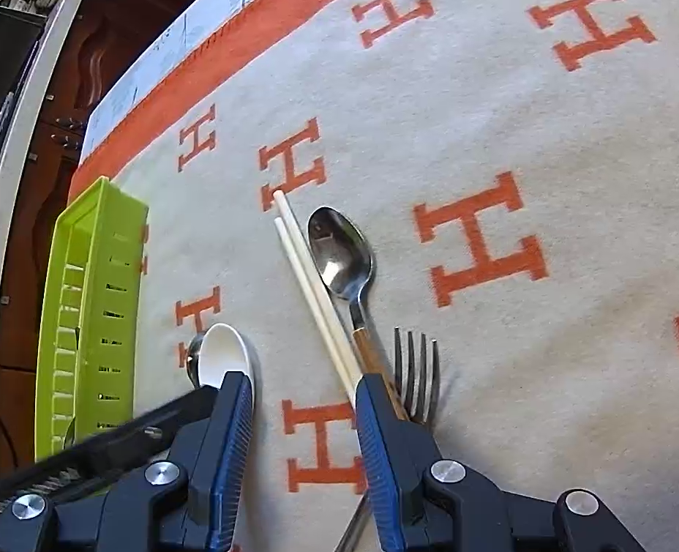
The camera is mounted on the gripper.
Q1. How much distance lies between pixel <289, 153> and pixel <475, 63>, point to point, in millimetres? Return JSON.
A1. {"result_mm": 115}

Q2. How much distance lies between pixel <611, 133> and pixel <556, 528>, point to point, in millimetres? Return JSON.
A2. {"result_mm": 139}

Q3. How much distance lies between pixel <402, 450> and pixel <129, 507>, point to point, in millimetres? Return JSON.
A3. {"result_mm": 56}

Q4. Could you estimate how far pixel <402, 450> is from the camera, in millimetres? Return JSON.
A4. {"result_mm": 89}

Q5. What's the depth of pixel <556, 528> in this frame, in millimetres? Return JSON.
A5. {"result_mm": 66}

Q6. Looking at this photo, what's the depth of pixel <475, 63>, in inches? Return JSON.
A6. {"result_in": 7.2}

